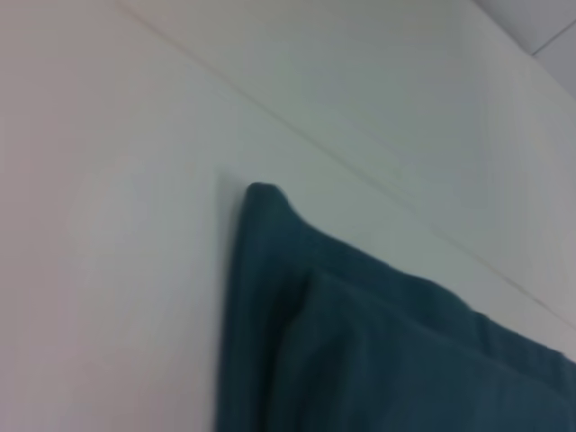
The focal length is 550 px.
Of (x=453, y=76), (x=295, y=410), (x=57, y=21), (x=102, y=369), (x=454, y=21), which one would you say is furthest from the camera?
(x=454, y=21)

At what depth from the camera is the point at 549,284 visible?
0.449m

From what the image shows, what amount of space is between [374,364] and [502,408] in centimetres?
10.9

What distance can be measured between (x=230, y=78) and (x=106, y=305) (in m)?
0.168

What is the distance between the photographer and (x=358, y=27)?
0.483 meters

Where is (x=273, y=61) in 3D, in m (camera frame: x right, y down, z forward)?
(-0.006, -0.102, 0.355)

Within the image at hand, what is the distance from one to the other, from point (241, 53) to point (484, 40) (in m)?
0.529

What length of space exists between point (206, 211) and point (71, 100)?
0.072 metres

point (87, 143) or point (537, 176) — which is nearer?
point (87, 143)

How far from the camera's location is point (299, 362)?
21.2 centimetres

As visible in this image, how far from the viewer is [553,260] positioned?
19.12 inches

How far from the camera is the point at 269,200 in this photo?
0.848 feet

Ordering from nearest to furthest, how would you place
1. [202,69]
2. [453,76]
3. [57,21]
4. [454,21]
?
1. [57,21]
2. [202,69]
3. [453,76]
4. [454,21]

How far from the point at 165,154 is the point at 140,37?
7.4 cm

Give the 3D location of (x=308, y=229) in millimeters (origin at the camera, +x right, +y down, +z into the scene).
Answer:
(13, 5, 275)

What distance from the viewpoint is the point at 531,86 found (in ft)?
2.552

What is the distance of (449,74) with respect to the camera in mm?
577

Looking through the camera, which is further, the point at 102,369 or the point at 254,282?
the point at 254,282

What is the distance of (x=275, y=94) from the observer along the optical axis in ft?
1.102

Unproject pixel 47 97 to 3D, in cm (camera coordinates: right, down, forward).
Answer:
(-9.4, -4.9, 22.1)

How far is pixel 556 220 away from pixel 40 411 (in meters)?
0.519

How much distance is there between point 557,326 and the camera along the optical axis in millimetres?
417

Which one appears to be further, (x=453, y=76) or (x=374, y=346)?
(x=453, y=76)
